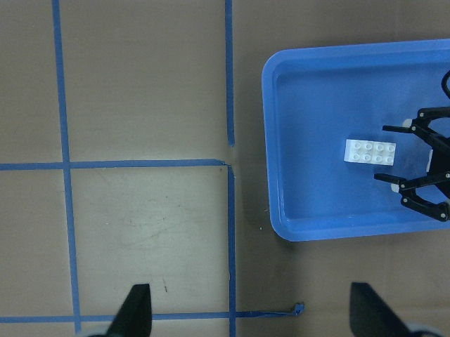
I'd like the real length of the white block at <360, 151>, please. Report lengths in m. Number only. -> 0.068
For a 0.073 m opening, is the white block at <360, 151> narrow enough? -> Yes.
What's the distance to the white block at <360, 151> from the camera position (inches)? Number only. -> 18.3
